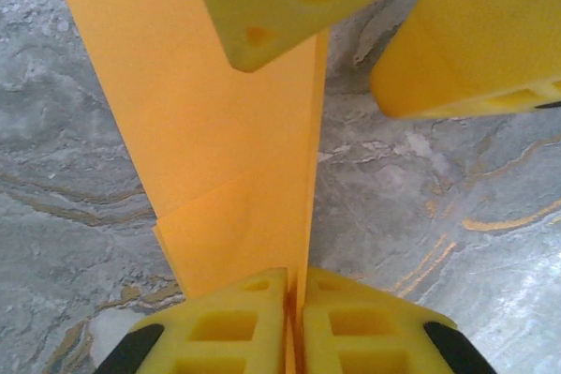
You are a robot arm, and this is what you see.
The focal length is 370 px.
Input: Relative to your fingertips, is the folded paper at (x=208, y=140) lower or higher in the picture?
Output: The folded paper at (x=208, y=140) is higher in the picture.
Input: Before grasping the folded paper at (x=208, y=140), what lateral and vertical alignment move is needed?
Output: Move the gripper 2.6 centimeters to the left and 2.5 centimeters up.
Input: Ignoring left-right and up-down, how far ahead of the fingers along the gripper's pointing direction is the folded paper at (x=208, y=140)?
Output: Something like 3.5 centimeters.
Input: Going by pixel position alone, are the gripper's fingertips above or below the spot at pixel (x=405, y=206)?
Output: In the picture, the gripper's fingertips are below the spot at pixel (x=405, y=206).
